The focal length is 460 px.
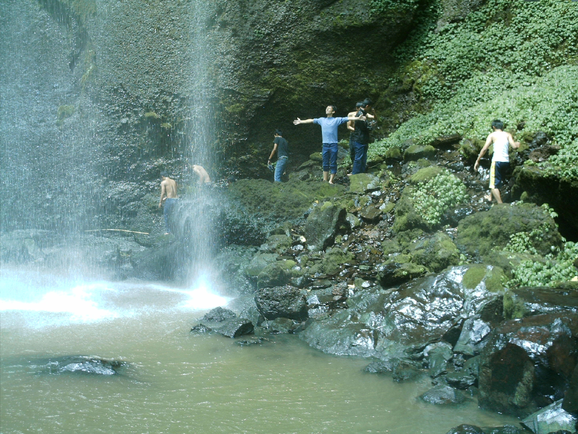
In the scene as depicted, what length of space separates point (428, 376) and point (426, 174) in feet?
15.1

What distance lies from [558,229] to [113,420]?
258 inches

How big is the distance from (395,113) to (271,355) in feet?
28.0

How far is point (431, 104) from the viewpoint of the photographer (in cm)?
1159

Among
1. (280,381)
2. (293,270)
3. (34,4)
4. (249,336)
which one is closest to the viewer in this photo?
(280,381)

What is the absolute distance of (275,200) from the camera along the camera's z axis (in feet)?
33.7

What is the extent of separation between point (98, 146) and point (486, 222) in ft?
34.2

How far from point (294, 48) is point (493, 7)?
17.5 feet

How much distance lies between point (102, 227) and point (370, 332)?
913 centimetres

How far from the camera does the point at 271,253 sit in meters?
8.85

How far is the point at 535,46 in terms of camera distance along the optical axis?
36.2ft

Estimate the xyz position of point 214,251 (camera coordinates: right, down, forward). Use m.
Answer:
(-1.61, 0.74, 9.96)

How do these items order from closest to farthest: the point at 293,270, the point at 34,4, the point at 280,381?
1. the point at 280,381
2. the point at 293,270
3. the point at 34,4

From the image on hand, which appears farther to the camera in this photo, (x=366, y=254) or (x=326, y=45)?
(x=326, y=45)

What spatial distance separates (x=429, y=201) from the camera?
8.08 m

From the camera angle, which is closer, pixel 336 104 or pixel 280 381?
pixel 280 381

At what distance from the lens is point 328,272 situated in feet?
26.0

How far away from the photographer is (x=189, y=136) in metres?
12.5

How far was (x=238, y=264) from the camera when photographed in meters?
9.01

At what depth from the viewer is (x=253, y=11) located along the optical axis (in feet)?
39.6

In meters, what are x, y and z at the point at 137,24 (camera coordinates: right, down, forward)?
(-4.31, -5.47, 13.01)

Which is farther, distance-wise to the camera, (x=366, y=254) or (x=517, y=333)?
(x=366, y=254)

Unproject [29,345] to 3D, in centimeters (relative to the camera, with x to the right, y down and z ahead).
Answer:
(-328, 163, 579)
